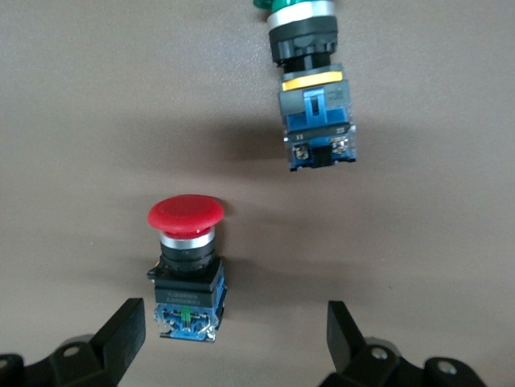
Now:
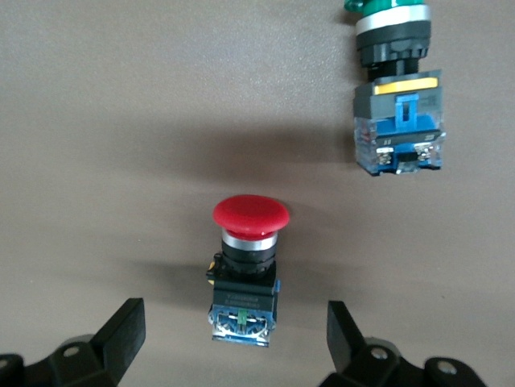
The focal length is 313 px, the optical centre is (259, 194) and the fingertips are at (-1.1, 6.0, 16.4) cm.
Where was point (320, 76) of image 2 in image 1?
[247, 74]
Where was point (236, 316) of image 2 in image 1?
[180, 313]
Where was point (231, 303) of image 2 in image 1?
[172, 301]
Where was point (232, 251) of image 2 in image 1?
[168, 251]
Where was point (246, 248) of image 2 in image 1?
[181, 247]
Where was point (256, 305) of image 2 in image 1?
[196, 302]
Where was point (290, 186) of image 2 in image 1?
[230, 184]
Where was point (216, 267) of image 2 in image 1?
[159, 266]
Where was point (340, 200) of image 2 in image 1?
[277, 196]
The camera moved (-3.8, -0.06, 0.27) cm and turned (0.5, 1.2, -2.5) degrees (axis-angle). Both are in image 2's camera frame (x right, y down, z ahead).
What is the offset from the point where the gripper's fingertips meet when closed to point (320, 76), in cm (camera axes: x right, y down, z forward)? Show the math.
Match in image 1: (247, 74)
Lens distortion: small
With the camera's turn undone = (247, 74) rotated by (-0.5, -1.2, 2.5) degrees = (246, 76)
Shift in x = 246 - 320 = -74 px
Pixels from centre = 246 - 259 = -13 px
Depth = (focal length × move right - pixels from centre × move ahead) / shift = (313 × (-3.8) - (-13) × 0.27) / (-74) = (-1189.4 - (-3.51)) / (-74) = -1185.89 / (-74) = 16.0 cm
Right of the camera = (x - centre x) × depth / focal length = (320 - 259) × 16.0 / 313 = 3.1 cm
Down from the camera = (y - centre y) × depth / focal length = (76 - 194) × 16.0 / 313 = -6.0 cm
From the fingertips = (right, down, depth) - fingertips = (3.1, -6.0, 16.0) - (-1.1, 6.0, 16.4) = (4.2, -12.0, -0.4) cm
Would closing now pinch that exact spot? no
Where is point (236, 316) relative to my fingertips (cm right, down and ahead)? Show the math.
Match in image 1: (180, 313)
Lens distortion: small
With the camera's turn undone = (180, 313) rotated by (-0.5, -1.2, 2.5) degrees = (167, 313)
Shift in x = 167 - 236 = -69 px
Pixels from centre = 167 - 259 = -92 px
Depth = (focal length × move right - pixels from centre × move ahead) / shift = (313 × (-3.8) - (-92) × 0.27) / (-69) = (-1189.4 - (-24.84)) / (-69) = -1164.56 / (-69) = 16.9 cm
Right of the camera = (x - centre x) × depth / focal length = (236 - 259) × 16.9 / 313 = -1.2 cm
Down from the camera = (y - centre y) × depth / focal length = (316 - 194) × 16.9 / 313 = 6.6 cm
From the fingertips = (right, down, depth) - fingertips = (-1.2, 6.6, 16.9) - (-1.1, 6.0, 16.4) = (-0.1, 0.6, 0.5) cm
Would closing now pinch that exact spot? maybe
